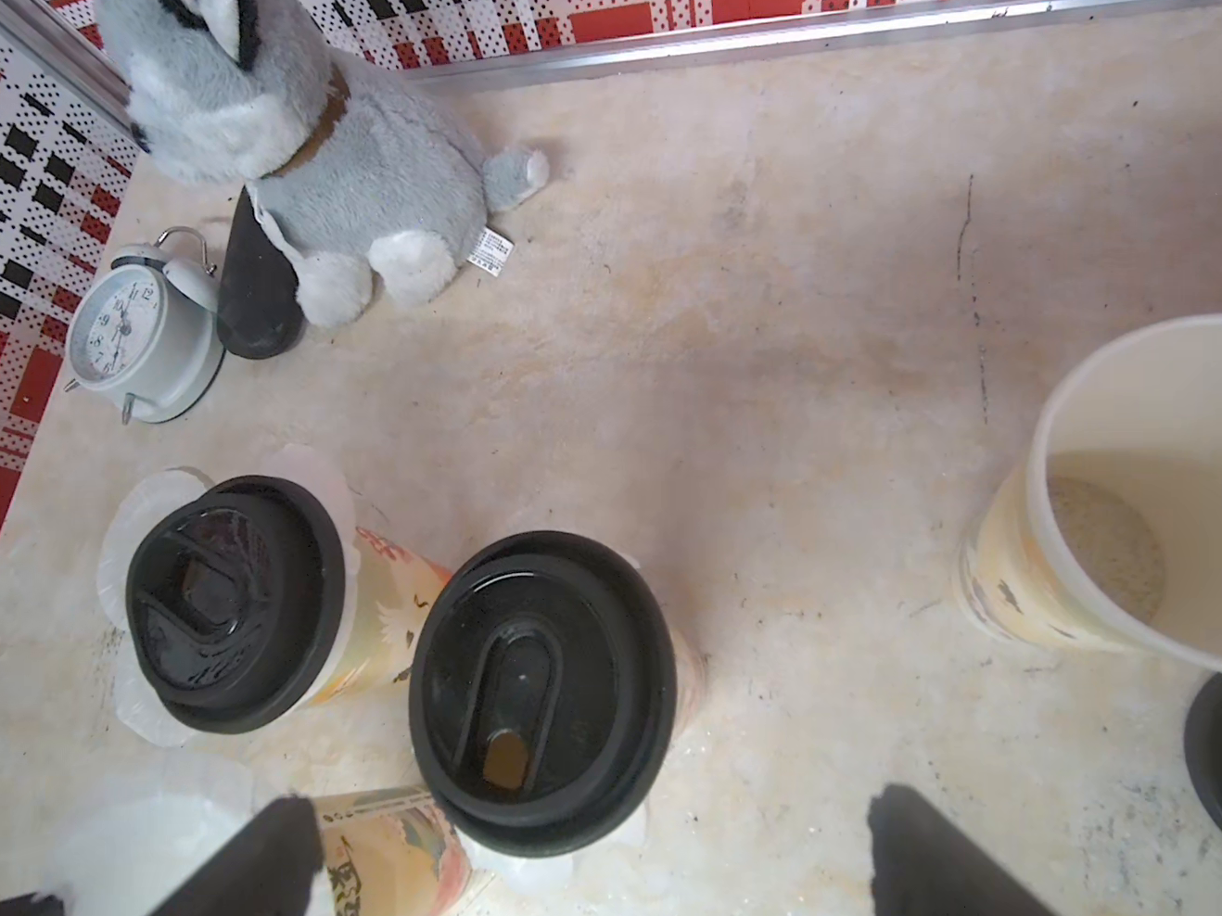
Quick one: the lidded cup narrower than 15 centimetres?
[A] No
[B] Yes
B
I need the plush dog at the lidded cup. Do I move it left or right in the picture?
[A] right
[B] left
A
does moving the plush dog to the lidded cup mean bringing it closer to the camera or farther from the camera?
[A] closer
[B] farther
A
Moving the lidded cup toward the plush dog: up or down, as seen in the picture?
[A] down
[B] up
B
